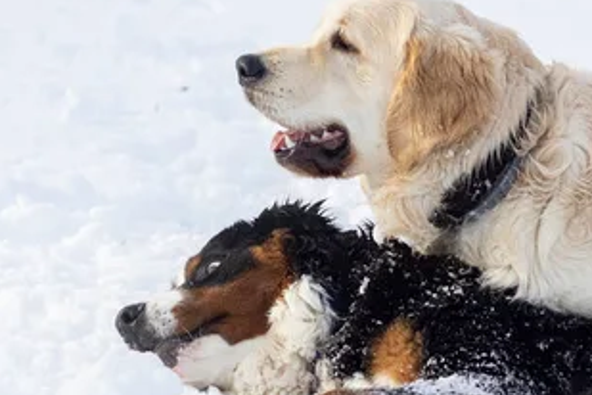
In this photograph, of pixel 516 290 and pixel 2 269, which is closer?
pixel 516 290

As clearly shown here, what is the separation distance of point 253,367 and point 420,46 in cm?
122

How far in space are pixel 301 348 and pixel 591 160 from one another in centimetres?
116

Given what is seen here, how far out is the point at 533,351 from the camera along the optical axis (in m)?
4.44

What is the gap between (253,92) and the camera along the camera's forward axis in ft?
16.3

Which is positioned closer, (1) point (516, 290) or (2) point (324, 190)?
(1) point (516, 290)

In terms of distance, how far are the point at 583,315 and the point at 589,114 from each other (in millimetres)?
708

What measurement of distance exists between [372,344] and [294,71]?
1.00 meters

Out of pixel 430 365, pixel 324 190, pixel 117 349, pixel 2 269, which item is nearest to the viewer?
pixel 430 365

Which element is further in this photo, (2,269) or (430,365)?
(2,269)

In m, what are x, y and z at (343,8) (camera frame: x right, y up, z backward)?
(0.17, 0.66, -5.04)

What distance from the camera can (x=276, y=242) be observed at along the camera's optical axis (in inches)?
197

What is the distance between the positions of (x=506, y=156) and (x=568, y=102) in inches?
11.8

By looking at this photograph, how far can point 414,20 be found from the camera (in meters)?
4.88

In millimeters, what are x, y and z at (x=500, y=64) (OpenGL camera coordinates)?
(696, 452, -4882)

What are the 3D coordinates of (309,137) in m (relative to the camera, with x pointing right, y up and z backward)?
(0.05, 0.21, -5.01)

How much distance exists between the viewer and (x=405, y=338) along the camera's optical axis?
4.49m

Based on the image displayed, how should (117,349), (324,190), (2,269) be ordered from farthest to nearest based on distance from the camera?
1. (324,190)
2. (2,269)
3. (117,349)

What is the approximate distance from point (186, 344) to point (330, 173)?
30.4 inches

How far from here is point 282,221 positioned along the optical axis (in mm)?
5093

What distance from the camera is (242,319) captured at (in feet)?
16.3

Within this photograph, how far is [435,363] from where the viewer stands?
4.33 m

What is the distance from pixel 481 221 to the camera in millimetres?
4869
